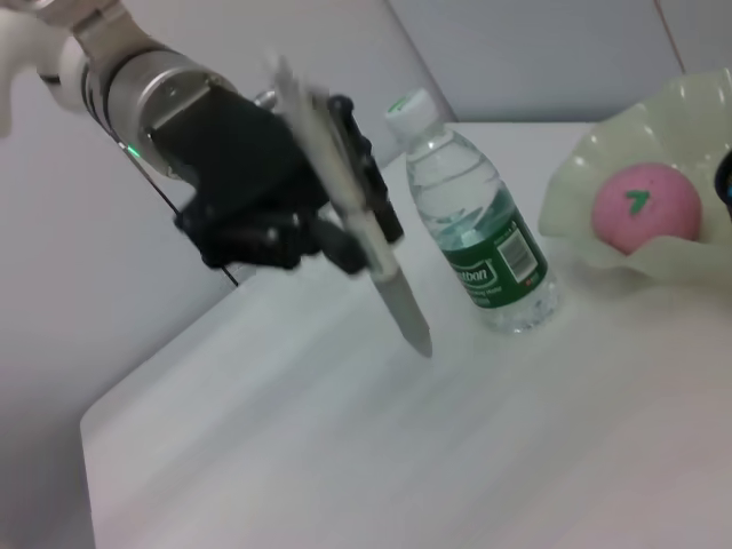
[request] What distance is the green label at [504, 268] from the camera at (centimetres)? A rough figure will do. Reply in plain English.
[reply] The z-distance from the camera to the green label at [504, 268] is 46 cm.
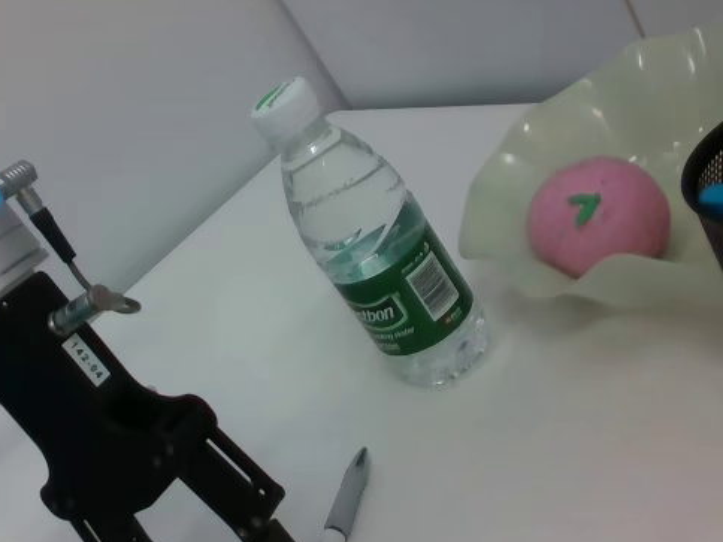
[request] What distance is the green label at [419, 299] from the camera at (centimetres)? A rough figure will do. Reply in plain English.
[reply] The z-distance from the camera to the green label at [419, 299] is 46 cm.
